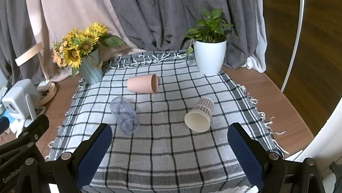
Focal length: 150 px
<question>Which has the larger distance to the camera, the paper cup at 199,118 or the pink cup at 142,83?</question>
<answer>The pink cup.</answer>
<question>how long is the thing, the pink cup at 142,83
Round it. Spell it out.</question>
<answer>Twelve centimetres.</answer>
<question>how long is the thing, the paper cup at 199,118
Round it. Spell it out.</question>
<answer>Ten centimetres.</answer>
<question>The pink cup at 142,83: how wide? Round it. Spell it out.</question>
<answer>Seven centimetres.</answer>
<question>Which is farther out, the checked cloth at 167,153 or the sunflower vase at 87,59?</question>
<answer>The sunflower vase.</answer>
